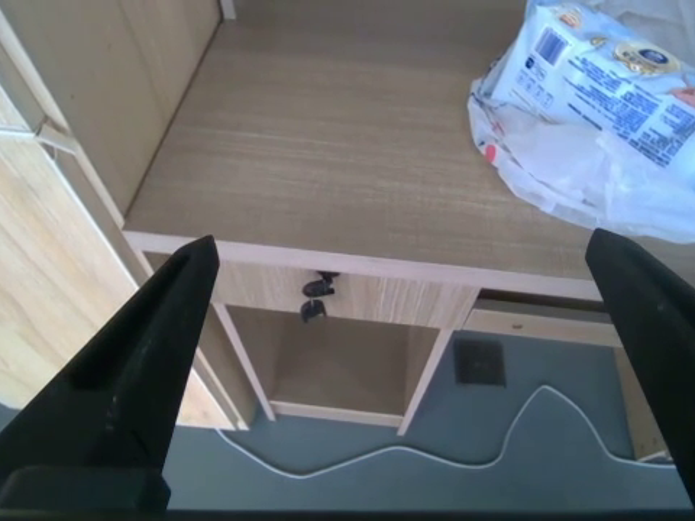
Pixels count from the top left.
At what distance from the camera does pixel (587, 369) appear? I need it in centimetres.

107.1

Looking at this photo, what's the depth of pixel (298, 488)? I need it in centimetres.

91.9

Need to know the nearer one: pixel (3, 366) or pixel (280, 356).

pixel (3, 366)

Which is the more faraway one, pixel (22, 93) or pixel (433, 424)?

pixel (433, 424)

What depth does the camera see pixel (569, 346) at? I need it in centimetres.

110.8

